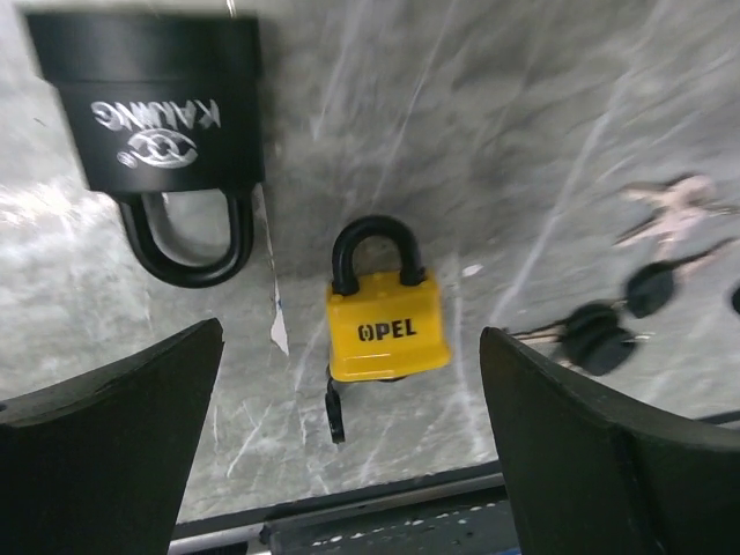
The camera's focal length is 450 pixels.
The gripper is over the black padlock @ [157, 89] and must go to the black shackle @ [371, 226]. Which way across the image should it move, right or left?
Answer:
right
If this photo were printed on thin paper and held up to a light, would the black padlock @ [157, 89] look to the right or left of the black shackle when seen from the front?
Answer:
left
Would the yellow padlock @ [386, 326] need a longer hook than the black padlock @ [157, 89] to pull it in to the camera?
Answer:
yes
